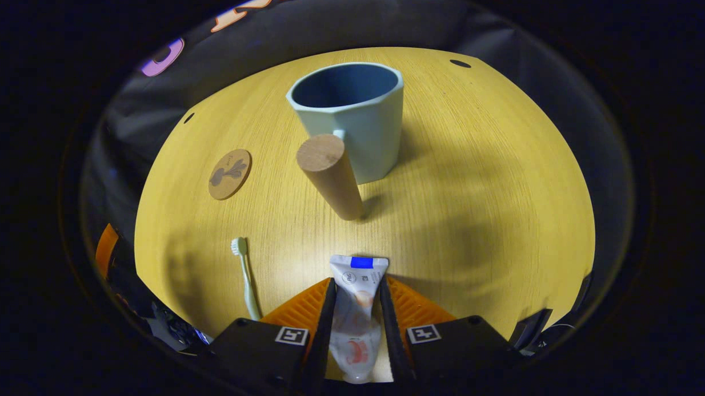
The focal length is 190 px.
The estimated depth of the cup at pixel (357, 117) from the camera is 0.097 meters.
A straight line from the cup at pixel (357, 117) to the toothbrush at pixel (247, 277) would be 0.202 meters long.
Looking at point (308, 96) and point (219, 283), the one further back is point (219, 283).
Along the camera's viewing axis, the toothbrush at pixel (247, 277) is 0.159 meters out.
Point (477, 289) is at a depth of 0.126 meters.
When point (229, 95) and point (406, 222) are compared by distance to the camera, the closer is point (406, 222).
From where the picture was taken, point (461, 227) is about 0.151 meters away.
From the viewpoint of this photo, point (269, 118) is 0.246 meters away.
